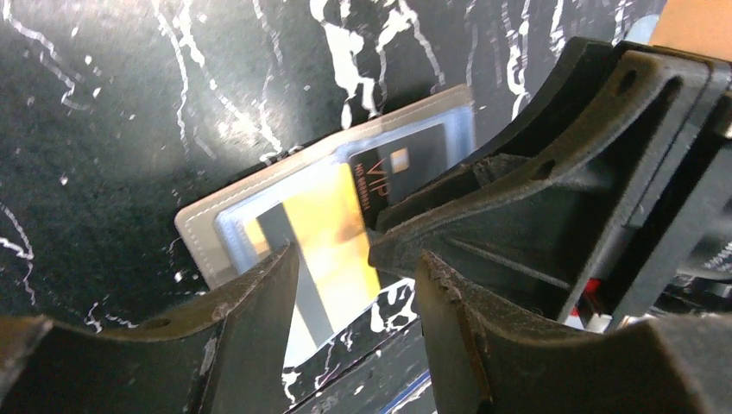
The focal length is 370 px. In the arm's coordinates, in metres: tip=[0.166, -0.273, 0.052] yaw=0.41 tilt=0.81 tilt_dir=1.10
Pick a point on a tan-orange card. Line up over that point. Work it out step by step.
Tan-orange card: at (333, 234)
Where the gripper would land: (313, 230)
Gap right in the image ≈ 0.011 m
Gap up in the image ≈ -0.005 m
Image right, in the arm's axes = (cos(yaw), sin(yaw)) = (cos(0.41), sin(0.41)) = (0.917, 0.399)
Image up, in the arm's axes = (-sin(yaw), cos(yaw)) = (-0.399, 0.917)
Move = gap right * image right + gap up * image up = 0.011 * (0.917, 0.399) + (-0.005) * (-0.399, 0.917) = (0.012, 0.000) m
New position = tip + move = (0.166, -0.273) + (0.012, 0.000) = (0.178, -0.273) m
Distance to move = sqrt(0.012^2 + 0.000^2) = 0.012 m
Lined up before moving (within 0.02 m)? 0.012 < 0.02, so yes
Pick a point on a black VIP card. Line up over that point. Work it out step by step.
Black VIP card: at (414, 159)
Where the gripper would land: (313, 230)
Gap right in the image ≈ 0.061 m
Gap up in the image ≈ 0.024 m
Image right, in the arm's axes = (cos(yaw), sin(yaw)) = (cos(0.41), sin(0.41)) = (0.917, 0.399)
Image up, in the arm's axes = (-sin(yaw), cos(yaw)) = (-0.399, 0.917)
Move = gap right * image right + gap up * image up = 0.061 * (0.917, 0.399) + 0.024 * (-0.399, 0.917) = (0.046, 0.046) m
New position = tip + move = (0.166, -0.273) + (0.046, 0.046) = (0.212, -0.227) m
Distance to move = sqrt(0.046^2 + 0.046^2) = 0.065 m
Lined up before moving (within 0.02 m)? 0.065 >= 0.02, so no
